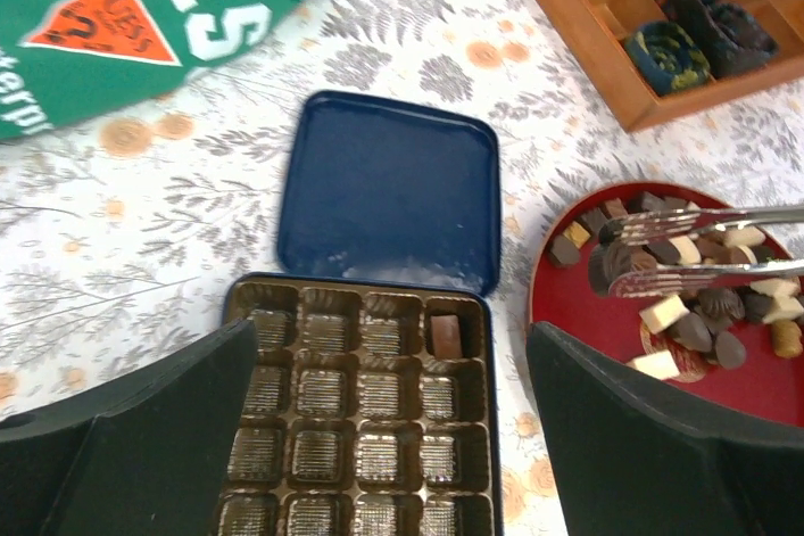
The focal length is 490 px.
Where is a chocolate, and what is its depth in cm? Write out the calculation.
Pixel: (729, 348)
Edge pixels: (721, 334), (737, 366)
Apparent span = sqrt((737 - 721)^2 + (366 - 334)^2) = 36 px
Actual span: about 3.0 cm
Depth = focal length * actual span / apparent span = 490 * 3.0 / 36 = 40.8 cm
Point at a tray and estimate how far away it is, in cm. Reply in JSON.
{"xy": [365, 455], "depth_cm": 34.4}
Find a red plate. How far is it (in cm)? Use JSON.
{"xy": [793, 393], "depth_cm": 43.2}
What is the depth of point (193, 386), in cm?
10.4
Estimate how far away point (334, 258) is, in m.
0.398
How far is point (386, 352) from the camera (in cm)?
37.4
